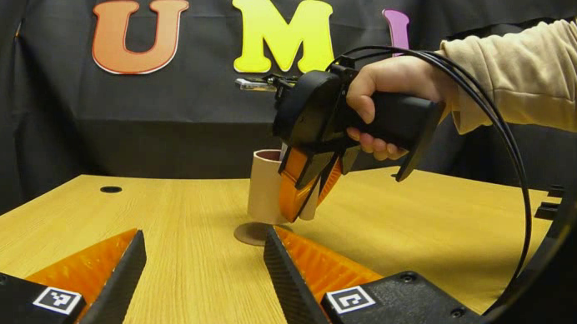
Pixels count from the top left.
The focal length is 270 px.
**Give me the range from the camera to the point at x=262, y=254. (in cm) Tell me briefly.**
31.4 cm or so.

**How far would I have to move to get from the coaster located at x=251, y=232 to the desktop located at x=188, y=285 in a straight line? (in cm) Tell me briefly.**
Looks like 15.4 cm.

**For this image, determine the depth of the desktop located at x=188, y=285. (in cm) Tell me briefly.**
The camera is 22.6 cm from the desktop located at x=188, y=285.

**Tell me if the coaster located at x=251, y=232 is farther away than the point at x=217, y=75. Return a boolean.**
False

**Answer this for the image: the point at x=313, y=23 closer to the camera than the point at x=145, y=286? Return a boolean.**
False

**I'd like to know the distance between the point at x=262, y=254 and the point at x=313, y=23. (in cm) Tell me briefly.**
It's about 77.5 cm.

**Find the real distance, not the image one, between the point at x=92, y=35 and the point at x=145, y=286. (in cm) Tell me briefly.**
Around 73.2 cm.

